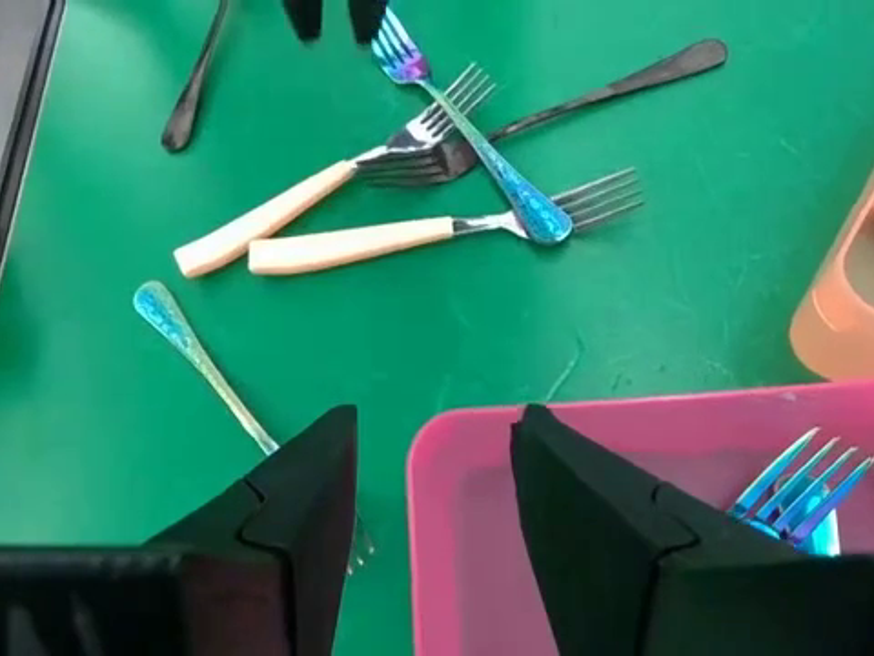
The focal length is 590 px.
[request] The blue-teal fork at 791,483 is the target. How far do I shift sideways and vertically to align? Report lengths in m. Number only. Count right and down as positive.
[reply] (0.139, 0.071)
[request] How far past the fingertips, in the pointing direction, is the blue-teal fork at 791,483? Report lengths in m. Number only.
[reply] 0.084
